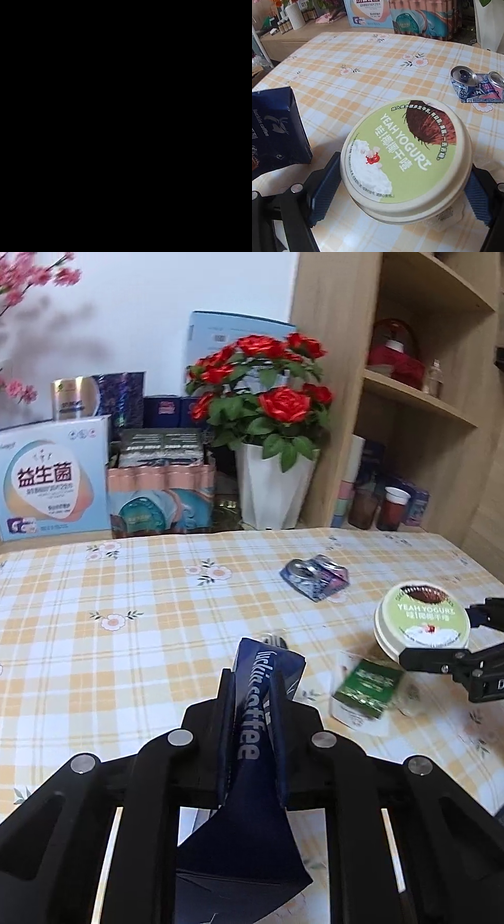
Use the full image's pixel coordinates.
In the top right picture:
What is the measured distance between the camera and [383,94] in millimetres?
319

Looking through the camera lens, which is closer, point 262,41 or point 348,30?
point 348,30

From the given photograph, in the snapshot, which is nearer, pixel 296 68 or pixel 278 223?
pixel 278 223

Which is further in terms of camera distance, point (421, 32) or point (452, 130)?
point (421, 32)

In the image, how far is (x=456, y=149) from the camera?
3.20 inches

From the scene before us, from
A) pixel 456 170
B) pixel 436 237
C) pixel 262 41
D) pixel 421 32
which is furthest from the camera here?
pixel 262 41

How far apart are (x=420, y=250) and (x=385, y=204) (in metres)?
0.137

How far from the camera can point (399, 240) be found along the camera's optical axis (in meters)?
0.169

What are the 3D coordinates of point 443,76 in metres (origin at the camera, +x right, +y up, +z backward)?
(0.134, 0.100, -0.318)

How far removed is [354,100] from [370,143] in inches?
9.01

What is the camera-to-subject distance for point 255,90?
0.471 m

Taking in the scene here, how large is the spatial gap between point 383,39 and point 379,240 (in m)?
0.495

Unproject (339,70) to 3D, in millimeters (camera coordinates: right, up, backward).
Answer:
(-99, 137, -405)

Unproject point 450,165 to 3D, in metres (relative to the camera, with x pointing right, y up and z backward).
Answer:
(0.035, -0.020, -0.078)

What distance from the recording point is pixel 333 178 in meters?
0.101

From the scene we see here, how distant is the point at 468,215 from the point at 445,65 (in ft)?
0.999

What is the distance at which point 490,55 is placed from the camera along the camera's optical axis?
33.6cm

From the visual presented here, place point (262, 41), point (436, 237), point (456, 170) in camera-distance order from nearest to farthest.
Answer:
point (456, 170) → point (436, 237) → point (262, 41)

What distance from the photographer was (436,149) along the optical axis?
86 millimetres

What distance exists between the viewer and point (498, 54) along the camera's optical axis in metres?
0.335

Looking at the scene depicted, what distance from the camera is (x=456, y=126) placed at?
89mm

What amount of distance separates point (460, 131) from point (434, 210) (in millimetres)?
46

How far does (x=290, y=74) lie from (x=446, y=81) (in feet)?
1.460
